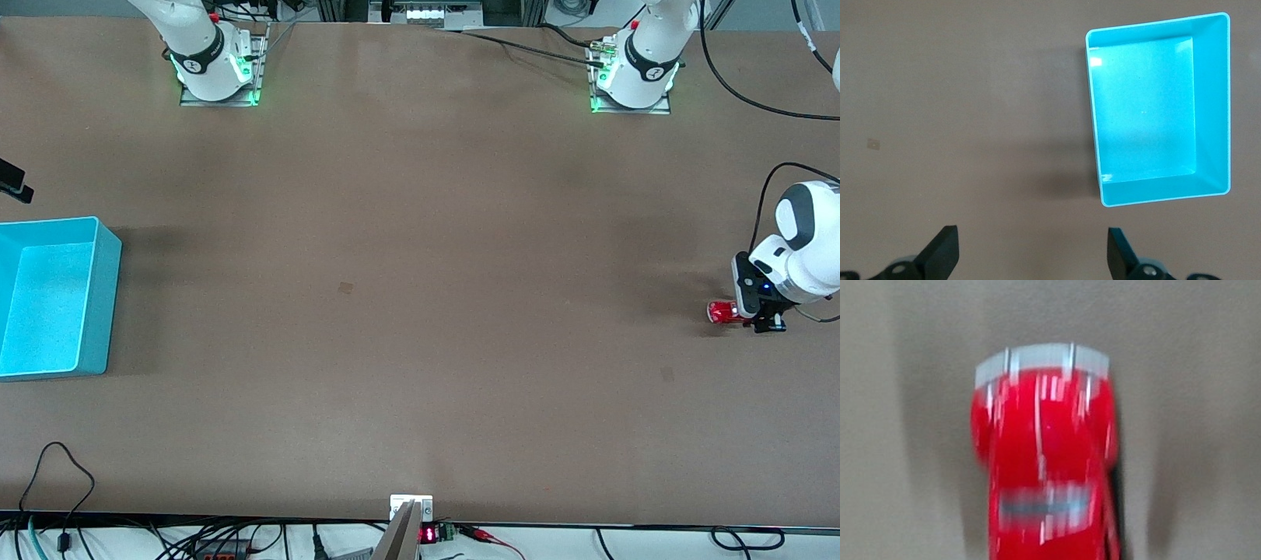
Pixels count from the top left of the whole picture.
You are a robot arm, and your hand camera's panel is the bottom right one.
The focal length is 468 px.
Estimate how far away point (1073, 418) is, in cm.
14.0
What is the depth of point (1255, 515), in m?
0.163
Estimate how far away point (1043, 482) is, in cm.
13.8
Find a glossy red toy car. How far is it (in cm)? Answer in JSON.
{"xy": [1050, 541], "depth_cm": 13.9}
